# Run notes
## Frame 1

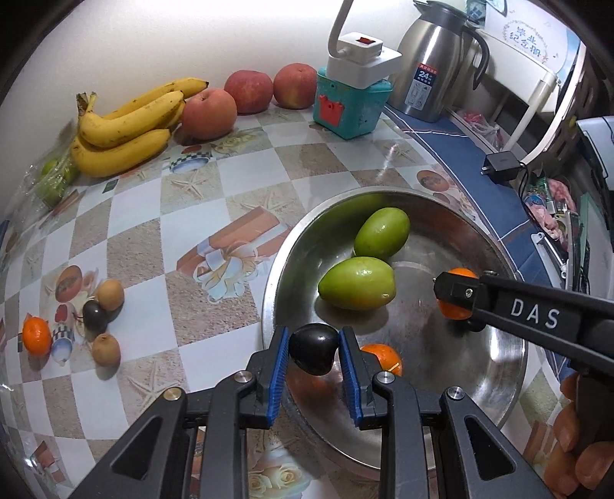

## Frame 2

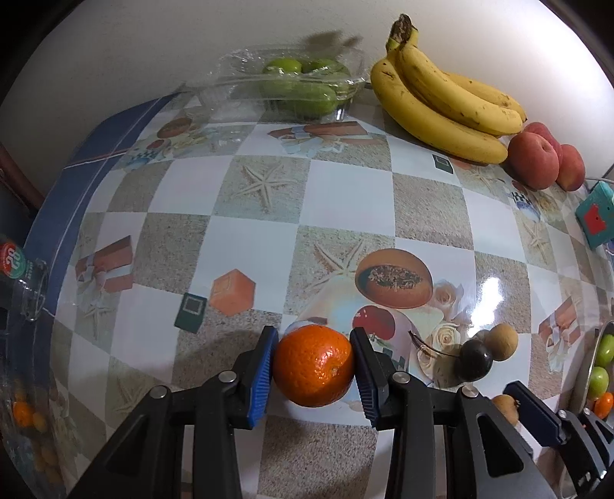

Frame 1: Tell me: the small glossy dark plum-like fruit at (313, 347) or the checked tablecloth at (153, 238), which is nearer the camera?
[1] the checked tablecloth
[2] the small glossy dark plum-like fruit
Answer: 2
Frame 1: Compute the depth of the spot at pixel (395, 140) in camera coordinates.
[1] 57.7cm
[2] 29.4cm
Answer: 2
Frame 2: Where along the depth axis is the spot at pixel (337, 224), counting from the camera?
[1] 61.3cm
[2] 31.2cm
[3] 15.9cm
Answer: 3
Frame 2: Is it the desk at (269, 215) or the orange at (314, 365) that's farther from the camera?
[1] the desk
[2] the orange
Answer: 1
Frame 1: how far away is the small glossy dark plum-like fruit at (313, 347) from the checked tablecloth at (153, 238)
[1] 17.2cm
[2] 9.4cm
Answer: 1
